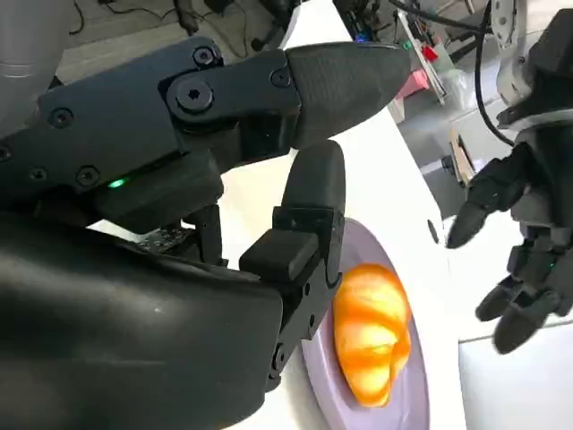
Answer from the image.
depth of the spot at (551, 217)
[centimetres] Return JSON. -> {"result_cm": 22}
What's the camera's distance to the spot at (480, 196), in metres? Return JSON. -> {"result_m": 0.24}
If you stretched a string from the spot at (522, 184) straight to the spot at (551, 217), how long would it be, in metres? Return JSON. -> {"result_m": 0.03}
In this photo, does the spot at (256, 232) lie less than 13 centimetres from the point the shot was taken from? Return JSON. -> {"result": false}
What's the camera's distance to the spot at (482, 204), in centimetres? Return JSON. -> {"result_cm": 24}
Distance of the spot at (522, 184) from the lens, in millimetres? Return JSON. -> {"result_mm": 238}
